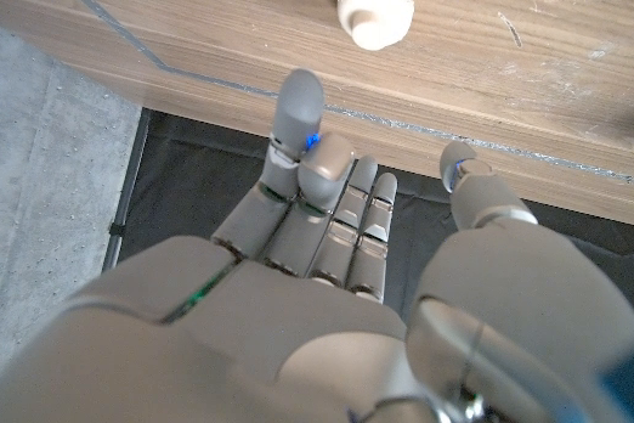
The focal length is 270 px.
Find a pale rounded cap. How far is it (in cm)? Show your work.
Pixel: (375, 7)
Edge pixels: (339, 18), (411, 18)
Size in the image = 411 − 339 = 72 px
True size ≈ 4.6 cm
Distance from the camera = focal length × true size ÷ size in the image = 270 × 4.6 ÷ 72 = 17.2 cm
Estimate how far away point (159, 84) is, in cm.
43.1
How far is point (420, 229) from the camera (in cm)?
62.0
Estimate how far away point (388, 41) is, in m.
0.182
